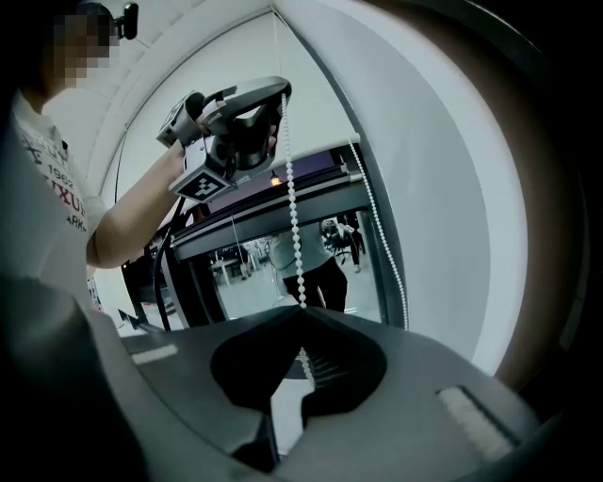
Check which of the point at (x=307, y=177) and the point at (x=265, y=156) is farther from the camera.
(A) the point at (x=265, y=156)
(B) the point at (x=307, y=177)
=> B
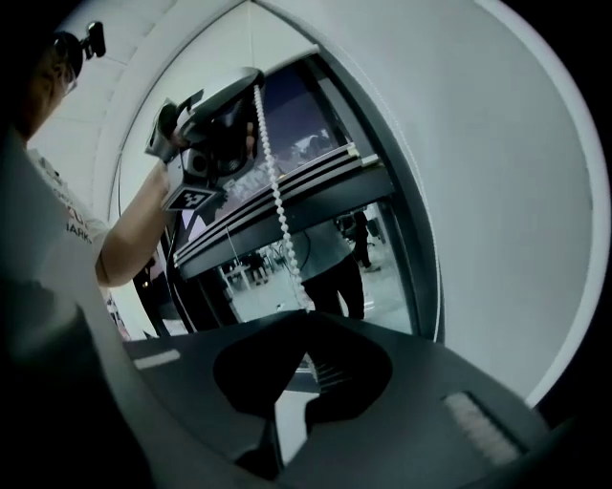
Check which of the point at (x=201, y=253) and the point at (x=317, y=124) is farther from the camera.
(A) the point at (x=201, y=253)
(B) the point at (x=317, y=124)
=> A
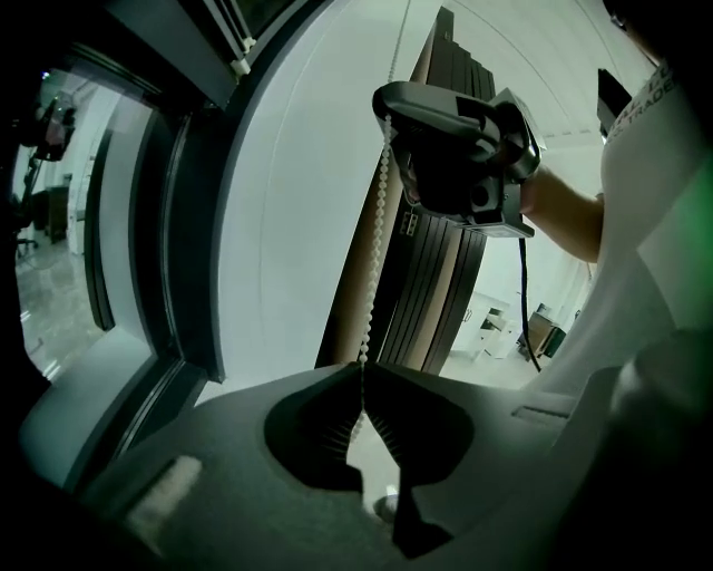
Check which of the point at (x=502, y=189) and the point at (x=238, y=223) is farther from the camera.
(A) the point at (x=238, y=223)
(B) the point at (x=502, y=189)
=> A
